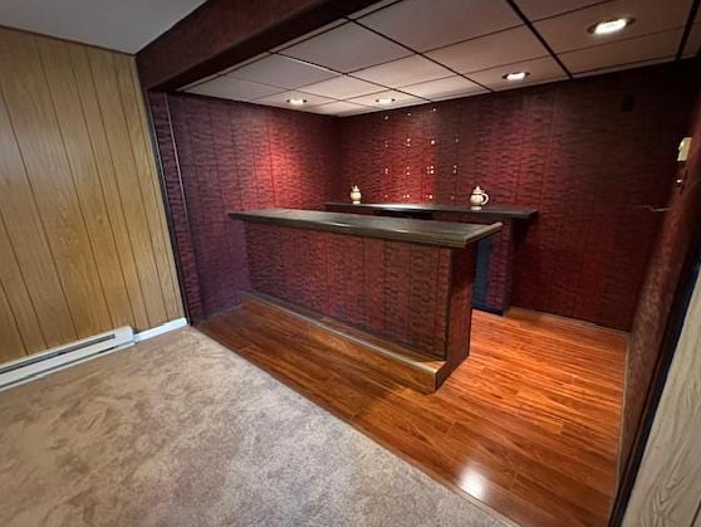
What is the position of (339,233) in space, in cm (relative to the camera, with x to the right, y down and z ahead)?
(-8, -22, 243)

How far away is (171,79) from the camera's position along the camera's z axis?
2392 millimetres

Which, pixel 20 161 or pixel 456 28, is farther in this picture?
pixel 20 161

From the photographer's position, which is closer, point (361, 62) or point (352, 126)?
point (361, 62)

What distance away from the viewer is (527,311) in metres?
3.28

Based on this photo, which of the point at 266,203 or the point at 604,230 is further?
the point at 266,203

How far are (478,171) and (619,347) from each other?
2072mm

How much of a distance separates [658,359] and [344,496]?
1.33 metres

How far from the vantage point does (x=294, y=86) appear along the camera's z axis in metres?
2.90

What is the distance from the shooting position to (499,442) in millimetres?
1663

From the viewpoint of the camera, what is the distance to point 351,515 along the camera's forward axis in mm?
1318

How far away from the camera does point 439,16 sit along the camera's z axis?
1.61m

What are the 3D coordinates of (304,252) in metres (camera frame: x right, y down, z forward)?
(-0.40, -0.09, 2.82)

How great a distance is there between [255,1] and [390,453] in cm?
235

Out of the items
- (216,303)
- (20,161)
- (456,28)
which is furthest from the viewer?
(216,303)

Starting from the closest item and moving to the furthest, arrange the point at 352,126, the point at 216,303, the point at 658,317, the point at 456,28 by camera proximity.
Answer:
1. the point at 658,317
2. the point at 456,28
3. the point at 216,303
4. the point at 352,126

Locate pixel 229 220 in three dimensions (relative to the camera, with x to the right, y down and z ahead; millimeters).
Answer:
(-1320, -459, 3537)

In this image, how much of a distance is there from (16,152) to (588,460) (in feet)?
12.9

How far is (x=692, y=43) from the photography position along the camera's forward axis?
6.37 ft

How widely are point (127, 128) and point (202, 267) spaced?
1357mm

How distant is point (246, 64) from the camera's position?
2323mm

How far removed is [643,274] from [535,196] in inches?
43.0

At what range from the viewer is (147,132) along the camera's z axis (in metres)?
2.80
